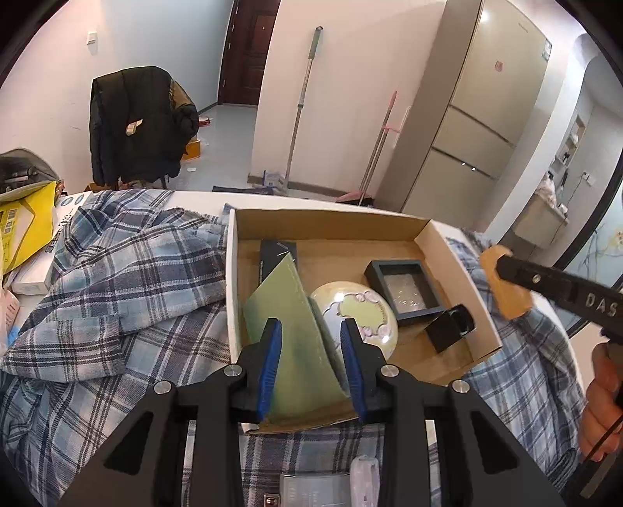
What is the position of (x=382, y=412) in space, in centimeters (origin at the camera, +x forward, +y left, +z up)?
(6.3, -2.3, -4.8)

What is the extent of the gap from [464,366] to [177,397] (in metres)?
0.252

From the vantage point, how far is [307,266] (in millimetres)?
231

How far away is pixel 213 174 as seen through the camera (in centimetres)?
164.9

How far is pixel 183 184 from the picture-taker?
1494 mm

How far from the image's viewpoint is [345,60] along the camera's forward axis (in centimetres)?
101.1

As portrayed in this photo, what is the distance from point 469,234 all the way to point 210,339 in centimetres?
44.7

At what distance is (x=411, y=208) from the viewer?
1243 mm

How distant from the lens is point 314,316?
13.6cm

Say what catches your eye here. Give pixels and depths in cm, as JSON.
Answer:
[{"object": "small black block", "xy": [447, 328], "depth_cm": 18.7}, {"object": "green board", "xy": [290, 307], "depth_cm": 14.6}, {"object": "plaid shirt", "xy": [128, 265], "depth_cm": 16.5}, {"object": "orange plastic lid", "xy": [505, 285], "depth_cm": 13.0}, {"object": "open cardboard box", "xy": [331, 222], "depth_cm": 24.6}, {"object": "dark slim box", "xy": [277, 252], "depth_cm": 21.4}]

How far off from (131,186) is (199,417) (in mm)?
1888

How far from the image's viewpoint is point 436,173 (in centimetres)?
106.6

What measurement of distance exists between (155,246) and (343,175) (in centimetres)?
156.6

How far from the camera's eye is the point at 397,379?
71 mm

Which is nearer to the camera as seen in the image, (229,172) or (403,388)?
(403,388)

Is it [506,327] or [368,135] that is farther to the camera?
[368,135]

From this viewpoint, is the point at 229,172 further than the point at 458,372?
Yes

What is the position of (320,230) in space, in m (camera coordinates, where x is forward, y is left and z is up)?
(0.250, -0.010, 0.035)
